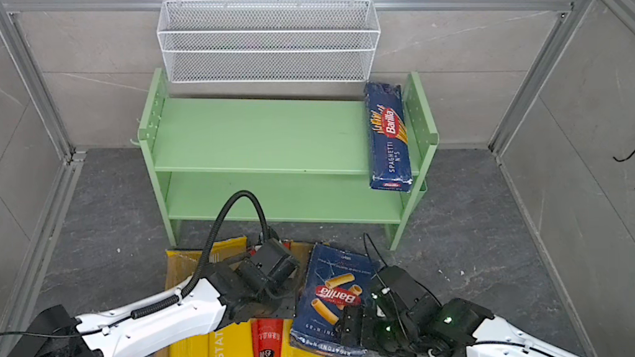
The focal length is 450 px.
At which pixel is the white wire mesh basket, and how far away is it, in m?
(193, 48), 0.952 m
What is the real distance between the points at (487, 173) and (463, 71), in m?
0.28
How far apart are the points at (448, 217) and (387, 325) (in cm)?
47.4
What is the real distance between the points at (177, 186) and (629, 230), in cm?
89.5
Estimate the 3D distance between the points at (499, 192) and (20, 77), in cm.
119.3
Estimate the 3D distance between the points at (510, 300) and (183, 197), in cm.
72.6
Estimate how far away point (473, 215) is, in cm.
109.8
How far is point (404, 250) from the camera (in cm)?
102.6
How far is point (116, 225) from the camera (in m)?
1.07
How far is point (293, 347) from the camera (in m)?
0.84
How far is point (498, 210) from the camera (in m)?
1.11
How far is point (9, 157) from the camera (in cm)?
100.3
